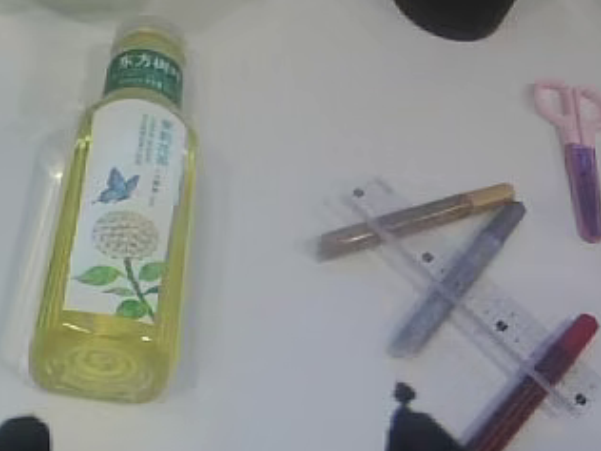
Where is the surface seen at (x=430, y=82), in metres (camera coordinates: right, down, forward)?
(0.080, -0.088, 0.591)

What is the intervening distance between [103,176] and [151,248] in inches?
1.63

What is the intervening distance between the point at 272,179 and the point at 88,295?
167 mm

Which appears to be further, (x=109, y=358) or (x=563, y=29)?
(x=563, y=29)

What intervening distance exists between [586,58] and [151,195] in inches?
14.47

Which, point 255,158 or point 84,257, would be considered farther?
point 255,158

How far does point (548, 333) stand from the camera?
1.644 ft

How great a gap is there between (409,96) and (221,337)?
0.216 m

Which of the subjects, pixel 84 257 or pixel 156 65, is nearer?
pixel 84 257

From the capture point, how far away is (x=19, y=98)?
0.487 metres

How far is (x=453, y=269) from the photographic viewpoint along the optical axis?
499mm

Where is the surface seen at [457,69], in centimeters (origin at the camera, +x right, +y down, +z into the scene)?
(9.8, -9.8, 60.6)

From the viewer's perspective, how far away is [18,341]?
40.9 cm

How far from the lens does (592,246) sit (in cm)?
55.2

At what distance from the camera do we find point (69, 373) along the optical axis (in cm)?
38.4

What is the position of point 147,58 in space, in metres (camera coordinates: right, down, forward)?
(-0.077, -0.084, 0.464)

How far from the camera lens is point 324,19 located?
597mm

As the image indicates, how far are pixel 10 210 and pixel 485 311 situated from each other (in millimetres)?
244

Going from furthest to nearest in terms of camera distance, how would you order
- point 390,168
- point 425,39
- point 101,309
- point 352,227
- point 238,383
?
point 425,39, point 390,168, point 352,227, point 238,383, point 101,309

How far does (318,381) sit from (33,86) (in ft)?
0.719

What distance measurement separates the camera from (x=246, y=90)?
0.541 m

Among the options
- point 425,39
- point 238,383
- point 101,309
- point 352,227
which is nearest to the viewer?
point 101,309

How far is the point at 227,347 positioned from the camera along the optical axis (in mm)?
441
